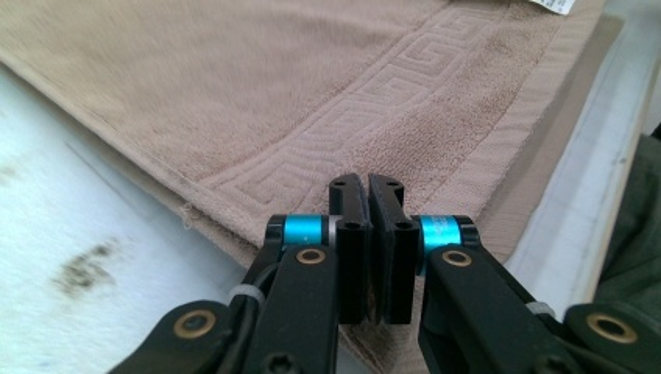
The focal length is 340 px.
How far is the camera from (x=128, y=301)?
13.0cm

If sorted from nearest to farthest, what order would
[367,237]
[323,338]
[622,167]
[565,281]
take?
[323,338] → [367,237] → [565,281] → [622,167]

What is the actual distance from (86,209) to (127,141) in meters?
0.037

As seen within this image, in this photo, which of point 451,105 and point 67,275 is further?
point 451,105

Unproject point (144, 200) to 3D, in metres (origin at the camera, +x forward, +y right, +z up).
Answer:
(0.156, -0.087, -0.006)

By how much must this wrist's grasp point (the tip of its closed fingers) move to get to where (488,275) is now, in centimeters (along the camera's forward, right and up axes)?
(-4.7, 2.2, -1.0)

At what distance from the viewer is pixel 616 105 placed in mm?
227

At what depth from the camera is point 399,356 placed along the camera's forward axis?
0.098m

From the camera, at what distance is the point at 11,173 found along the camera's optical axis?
16.0cm

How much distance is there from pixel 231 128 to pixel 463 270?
0.481ft

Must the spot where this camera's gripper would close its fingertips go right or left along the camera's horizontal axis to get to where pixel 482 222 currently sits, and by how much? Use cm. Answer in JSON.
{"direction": "right", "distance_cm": 6.4}

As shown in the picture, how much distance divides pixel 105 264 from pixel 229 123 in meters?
0.089

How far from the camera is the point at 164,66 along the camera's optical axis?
203mm

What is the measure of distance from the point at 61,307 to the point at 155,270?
0.111ft

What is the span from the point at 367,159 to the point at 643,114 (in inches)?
7.81

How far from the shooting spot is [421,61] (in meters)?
0.233

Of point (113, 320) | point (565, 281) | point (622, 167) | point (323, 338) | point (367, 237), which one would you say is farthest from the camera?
point (622, 167)

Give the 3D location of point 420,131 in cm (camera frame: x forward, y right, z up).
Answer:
(18.8, 5.0, 3.1)

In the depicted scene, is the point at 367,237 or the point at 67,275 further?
the point at 67,275

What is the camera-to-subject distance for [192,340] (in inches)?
2.03

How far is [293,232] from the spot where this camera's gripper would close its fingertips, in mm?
34

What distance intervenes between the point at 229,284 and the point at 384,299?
0.073 metres

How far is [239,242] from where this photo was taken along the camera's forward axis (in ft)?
0.407

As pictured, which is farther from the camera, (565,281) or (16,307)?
(565,281)

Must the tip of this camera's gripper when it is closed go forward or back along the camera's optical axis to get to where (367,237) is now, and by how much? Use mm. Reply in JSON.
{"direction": "back", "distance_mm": 31}

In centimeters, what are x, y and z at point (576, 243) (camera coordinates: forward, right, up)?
(16.2, 11.8, -2.7)

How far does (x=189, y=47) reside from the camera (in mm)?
214
